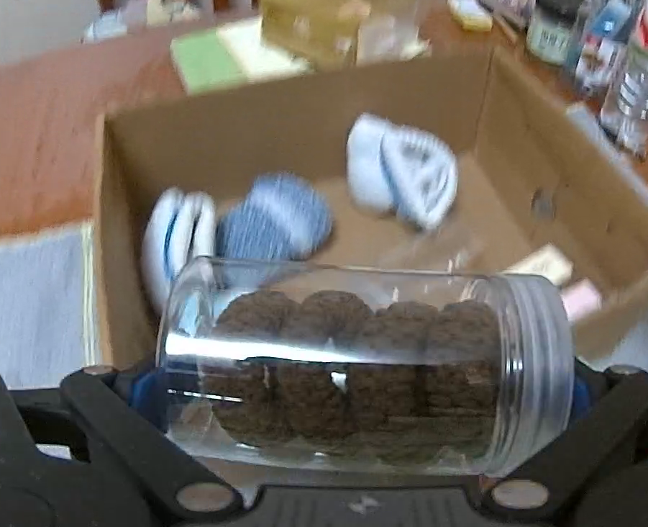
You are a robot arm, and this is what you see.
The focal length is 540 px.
**What's the range from the camera to the open cardboard box at (x=578, y=168), in cm? Number only.**
31.7

**If I'm looking through this camera, how far away is the point at (x=364, y=347), in cm? Number only.**
11.6

**How far do you reckon the open cardboard box at (x=578, y=168) is from the point at (x=618, y=170), in cm? Number only.**
3.7

**Out of the point at (x=450, y=433) and the point at (x=213, y=96), which one is the farther away?**
point at (x=213, y=96)

**For this image, determine the depth of the point at (x=55, y=301). Give it in cm. Number only.**
35.1

**Between the point at (x=386, y=205) and the point at (x=217, y=280), what's the distance, in cm? Number only.**
26.9

